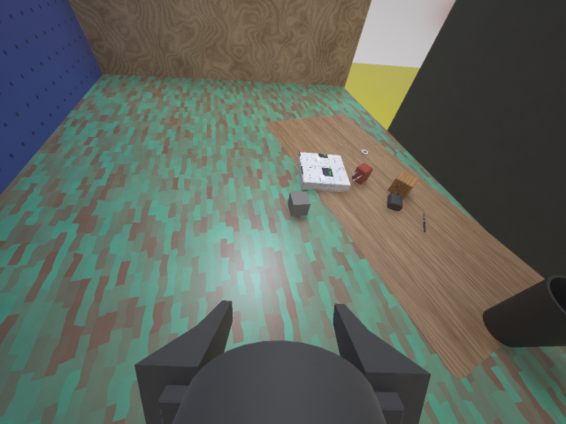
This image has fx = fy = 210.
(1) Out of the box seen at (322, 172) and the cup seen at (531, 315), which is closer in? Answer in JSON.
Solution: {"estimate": "cup"}
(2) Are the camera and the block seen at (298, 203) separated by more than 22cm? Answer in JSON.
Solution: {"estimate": true}
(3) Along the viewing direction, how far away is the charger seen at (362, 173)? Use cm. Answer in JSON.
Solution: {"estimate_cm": 44.4}
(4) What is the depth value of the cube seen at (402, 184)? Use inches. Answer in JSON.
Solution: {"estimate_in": 17.0}
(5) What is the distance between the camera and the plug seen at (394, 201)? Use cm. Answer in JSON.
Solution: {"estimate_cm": 41.5}
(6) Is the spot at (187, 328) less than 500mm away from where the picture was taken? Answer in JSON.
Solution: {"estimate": true}
